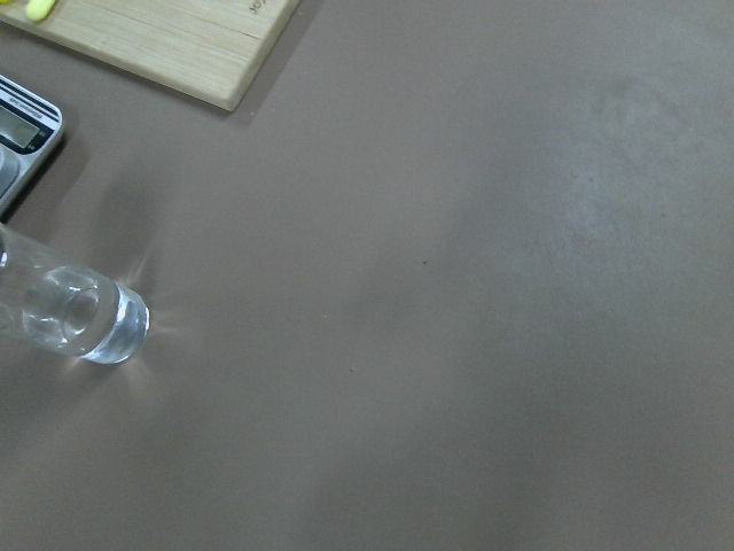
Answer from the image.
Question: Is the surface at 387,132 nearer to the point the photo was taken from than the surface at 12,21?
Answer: yes

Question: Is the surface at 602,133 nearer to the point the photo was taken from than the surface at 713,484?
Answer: no

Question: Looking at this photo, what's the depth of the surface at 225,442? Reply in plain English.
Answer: It's roughly 378mm from the lens.

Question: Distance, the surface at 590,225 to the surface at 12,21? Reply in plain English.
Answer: I'd say 554mm.

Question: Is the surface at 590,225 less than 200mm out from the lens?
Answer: no

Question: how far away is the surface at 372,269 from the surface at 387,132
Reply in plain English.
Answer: The distance is about 116mm.

